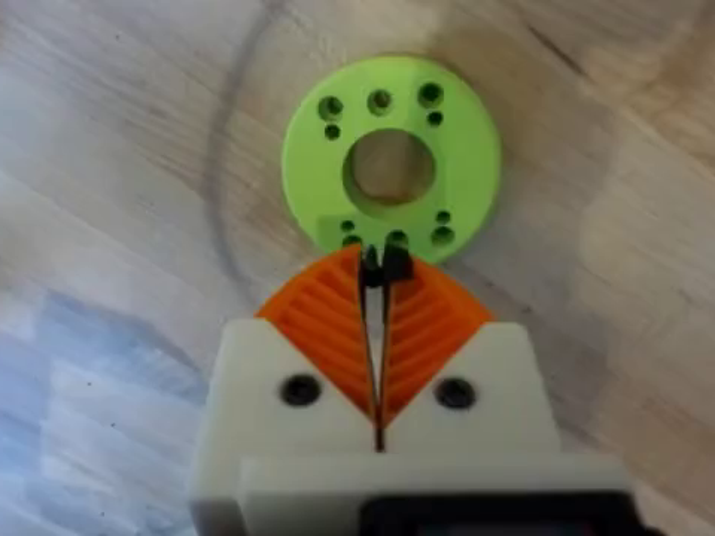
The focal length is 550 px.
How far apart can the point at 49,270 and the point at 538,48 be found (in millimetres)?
250

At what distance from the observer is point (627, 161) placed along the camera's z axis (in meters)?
0.225

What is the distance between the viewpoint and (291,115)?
0.230 meters

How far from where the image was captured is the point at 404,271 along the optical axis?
0.185 metres

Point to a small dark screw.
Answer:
[383, 264]

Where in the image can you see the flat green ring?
(391, 149)

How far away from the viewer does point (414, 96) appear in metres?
0.202

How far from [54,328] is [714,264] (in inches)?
12.78

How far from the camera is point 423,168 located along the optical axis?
230 millimetres

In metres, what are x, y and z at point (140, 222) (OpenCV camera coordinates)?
(-0.103, -0.022, 0.259)

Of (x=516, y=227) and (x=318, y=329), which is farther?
(x=516, y=227)

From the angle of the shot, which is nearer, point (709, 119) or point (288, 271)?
point (709, 119)

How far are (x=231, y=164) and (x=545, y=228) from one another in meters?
0.143

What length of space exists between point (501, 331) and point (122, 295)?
198mm

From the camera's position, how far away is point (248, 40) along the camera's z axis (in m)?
0.220

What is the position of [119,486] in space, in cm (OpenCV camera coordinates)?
(-14.4, 13.3, 33.5)

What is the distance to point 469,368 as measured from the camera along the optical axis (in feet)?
0.495

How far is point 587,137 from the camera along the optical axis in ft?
0.729

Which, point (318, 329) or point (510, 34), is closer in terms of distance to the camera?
point (318, 329)
